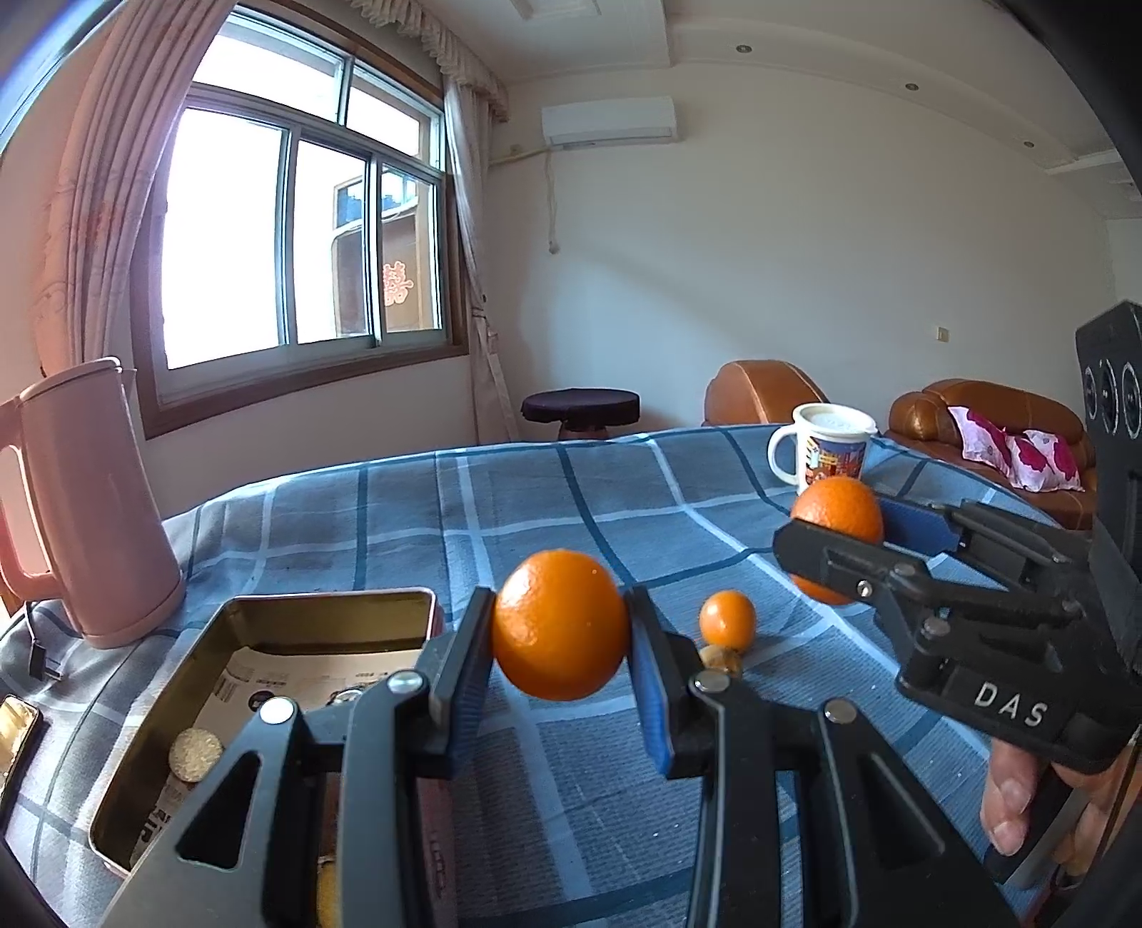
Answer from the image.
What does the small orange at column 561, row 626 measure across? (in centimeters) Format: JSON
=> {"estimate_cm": 3.4}
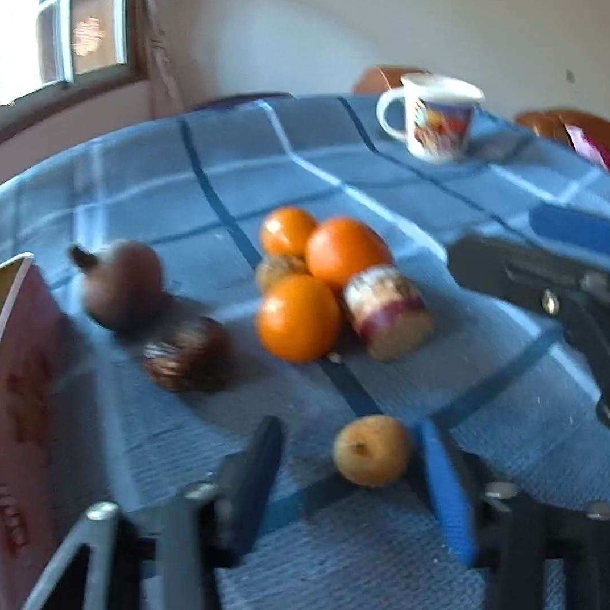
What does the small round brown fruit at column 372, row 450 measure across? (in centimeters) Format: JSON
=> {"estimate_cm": 2.6}
